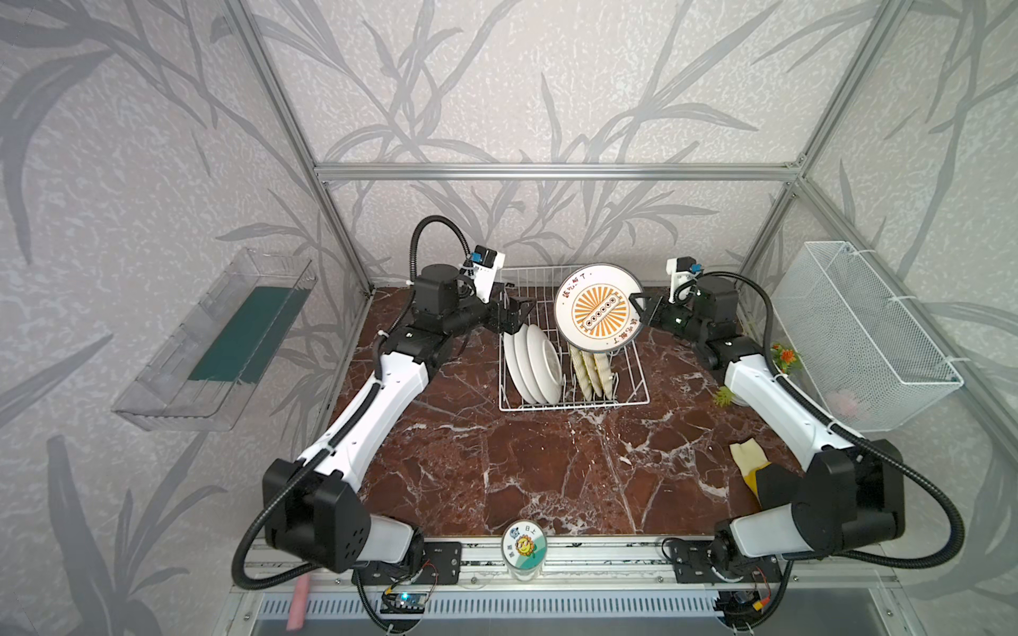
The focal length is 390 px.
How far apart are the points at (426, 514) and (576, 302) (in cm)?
55.0
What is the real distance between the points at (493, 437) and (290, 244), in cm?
65.7
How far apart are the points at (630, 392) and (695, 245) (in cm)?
53.2
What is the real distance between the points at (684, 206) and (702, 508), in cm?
75.1
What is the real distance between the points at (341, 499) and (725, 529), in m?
0.620
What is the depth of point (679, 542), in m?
0.772
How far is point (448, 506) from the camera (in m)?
0.823
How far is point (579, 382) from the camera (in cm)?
86.6
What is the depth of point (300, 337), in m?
0.949
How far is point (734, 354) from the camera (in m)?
0.600
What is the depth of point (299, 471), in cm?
40.8
